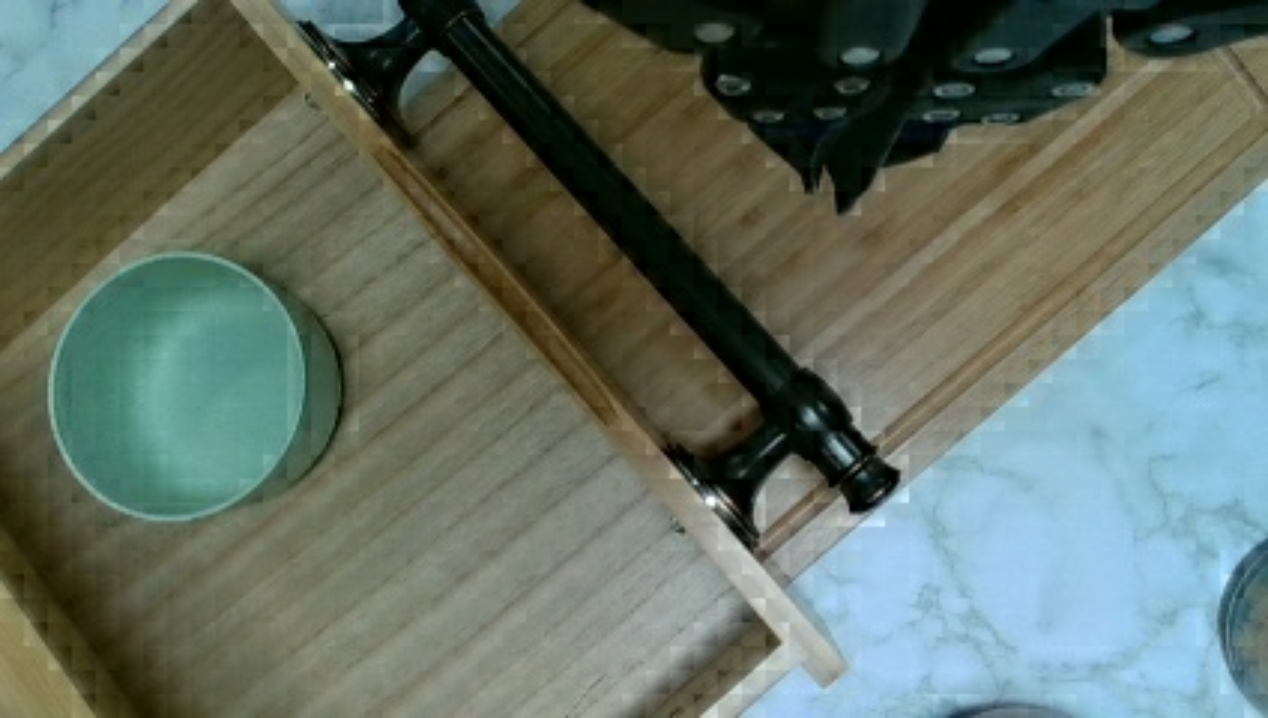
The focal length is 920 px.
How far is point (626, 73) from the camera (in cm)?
44.7
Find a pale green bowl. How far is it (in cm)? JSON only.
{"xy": [186, 387], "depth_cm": 43.1}
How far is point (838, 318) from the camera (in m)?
0.428
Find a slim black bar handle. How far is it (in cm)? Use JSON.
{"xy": [644, 246], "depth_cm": 36.6}
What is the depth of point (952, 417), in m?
0.419
